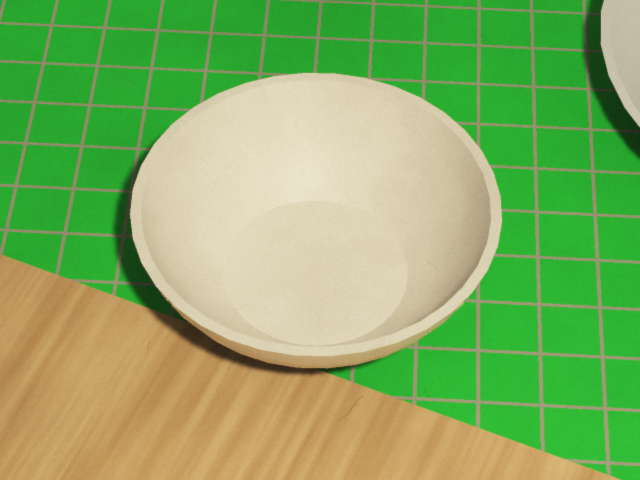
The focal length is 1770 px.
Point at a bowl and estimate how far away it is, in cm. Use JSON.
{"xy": [316, 218], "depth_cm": 52.9}
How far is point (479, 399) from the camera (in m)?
0.494
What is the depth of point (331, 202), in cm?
53.3
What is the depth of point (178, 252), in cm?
50.6
